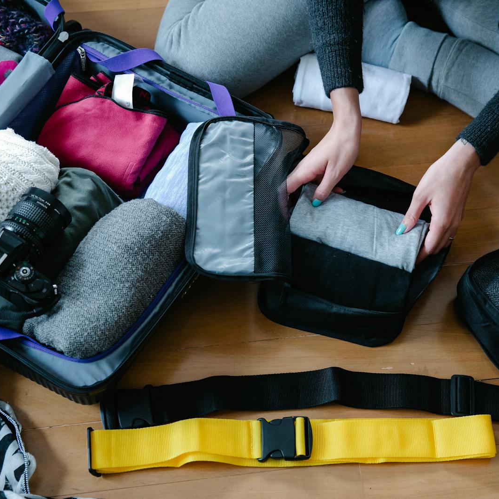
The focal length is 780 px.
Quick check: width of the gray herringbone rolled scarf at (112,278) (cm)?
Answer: around 10.6 cm
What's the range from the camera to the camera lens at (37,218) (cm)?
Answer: around 88.5 cm
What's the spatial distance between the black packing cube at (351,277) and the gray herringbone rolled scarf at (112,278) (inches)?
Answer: around 11.5 in
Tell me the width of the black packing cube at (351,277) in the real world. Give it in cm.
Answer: around 17.7 cm
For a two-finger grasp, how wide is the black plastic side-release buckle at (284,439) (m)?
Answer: around 0.062 m
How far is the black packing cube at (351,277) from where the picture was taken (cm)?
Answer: around 96.3 cm
